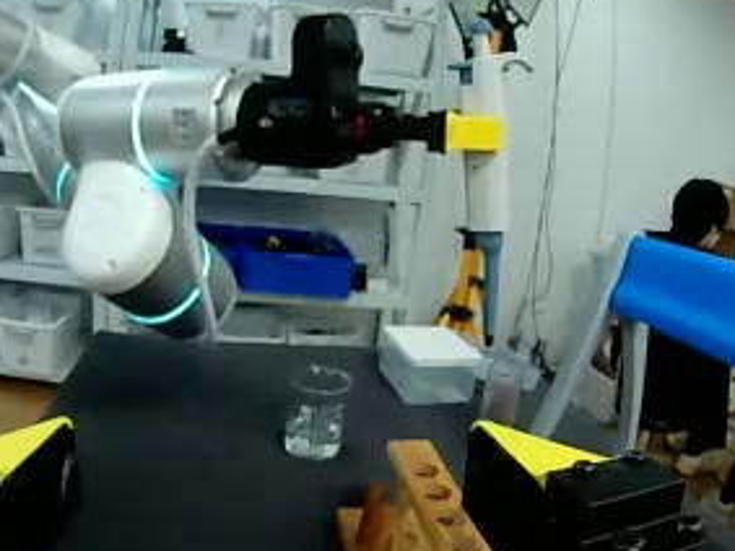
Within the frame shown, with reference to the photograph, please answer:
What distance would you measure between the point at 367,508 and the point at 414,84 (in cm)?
182.2

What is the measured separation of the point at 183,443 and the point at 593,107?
9.348ft

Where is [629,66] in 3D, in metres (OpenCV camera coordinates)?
(1.560, -1.149, 2.751)

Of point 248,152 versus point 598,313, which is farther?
point 598,313

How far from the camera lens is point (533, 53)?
2.598 meters

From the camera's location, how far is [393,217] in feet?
8.405

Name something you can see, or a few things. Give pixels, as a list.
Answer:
- glass beaker (318, 411)

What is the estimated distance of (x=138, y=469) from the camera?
465mm

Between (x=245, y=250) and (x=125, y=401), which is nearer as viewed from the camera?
(x=125, y=401)

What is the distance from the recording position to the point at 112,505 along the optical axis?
15.90 inches

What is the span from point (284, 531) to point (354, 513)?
0.201 ft

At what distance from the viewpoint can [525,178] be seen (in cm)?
271.9

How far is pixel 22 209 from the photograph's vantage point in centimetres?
178.4

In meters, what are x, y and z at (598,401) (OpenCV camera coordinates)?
(1.127, 0.609, 2.438)

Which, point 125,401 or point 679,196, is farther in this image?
point 679,196

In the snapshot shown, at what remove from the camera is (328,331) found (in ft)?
8.090

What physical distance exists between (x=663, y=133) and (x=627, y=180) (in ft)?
1.381

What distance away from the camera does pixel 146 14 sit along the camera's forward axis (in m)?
1.997
